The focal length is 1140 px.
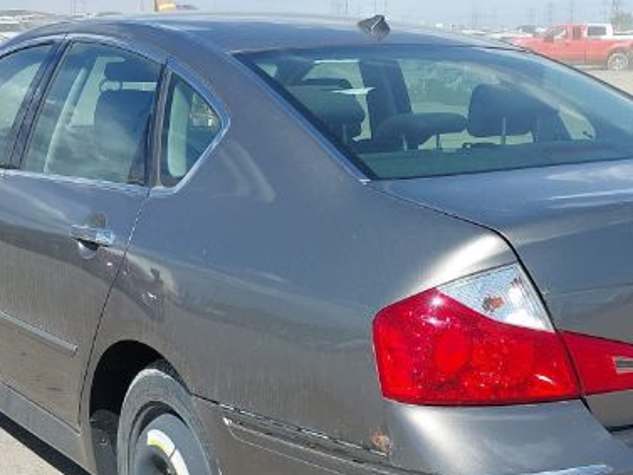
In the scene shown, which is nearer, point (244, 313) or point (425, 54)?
point (244, 313)

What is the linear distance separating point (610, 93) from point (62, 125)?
1.80 m

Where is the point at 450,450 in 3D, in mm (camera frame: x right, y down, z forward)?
(274, 435, 2289)

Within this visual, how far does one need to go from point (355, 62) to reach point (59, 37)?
3.97 feet

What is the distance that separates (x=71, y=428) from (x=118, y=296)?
647 millimetres

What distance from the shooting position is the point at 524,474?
2.28 m

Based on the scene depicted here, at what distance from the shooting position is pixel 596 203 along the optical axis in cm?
250

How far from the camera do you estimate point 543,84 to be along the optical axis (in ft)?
11.9

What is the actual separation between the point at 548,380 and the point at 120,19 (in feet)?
7.18

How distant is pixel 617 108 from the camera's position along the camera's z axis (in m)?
3.61

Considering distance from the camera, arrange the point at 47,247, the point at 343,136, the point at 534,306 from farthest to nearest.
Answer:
the point at 47,247 → the point at 343,136 → the point at 534,306

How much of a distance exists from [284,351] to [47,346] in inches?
49.8

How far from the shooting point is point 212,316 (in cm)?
279

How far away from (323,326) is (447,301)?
1.01ft

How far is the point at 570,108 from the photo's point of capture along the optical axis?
348 cm

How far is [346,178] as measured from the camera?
8.85ft

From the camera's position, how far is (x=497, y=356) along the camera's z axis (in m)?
2.32

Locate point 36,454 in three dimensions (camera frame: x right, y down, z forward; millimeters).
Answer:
(-1088, 842, 4422)

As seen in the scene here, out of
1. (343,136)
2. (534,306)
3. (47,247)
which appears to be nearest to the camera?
(534,306)

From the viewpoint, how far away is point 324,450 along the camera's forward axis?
2488 mm

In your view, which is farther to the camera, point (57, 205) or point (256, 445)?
point (57, 205)

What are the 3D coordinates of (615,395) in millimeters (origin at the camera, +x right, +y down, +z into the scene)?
(644, 339, 2402)
